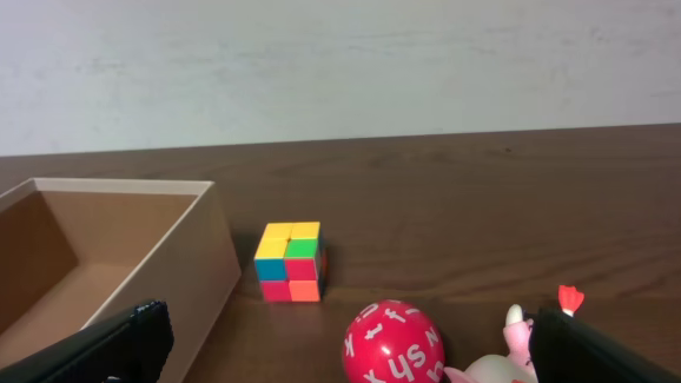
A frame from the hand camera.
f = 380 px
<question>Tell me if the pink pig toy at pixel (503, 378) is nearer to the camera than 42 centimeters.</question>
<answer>yep</answer>
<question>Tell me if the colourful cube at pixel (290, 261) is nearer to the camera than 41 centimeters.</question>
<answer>yep</answer>
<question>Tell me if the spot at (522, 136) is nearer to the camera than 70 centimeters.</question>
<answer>yep</answer>
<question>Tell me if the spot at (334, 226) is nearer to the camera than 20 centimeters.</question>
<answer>nope</answer>
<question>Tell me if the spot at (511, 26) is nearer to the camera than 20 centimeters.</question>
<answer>nope</answer>
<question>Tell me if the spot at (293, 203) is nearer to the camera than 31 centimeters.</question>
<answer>nope</answer>
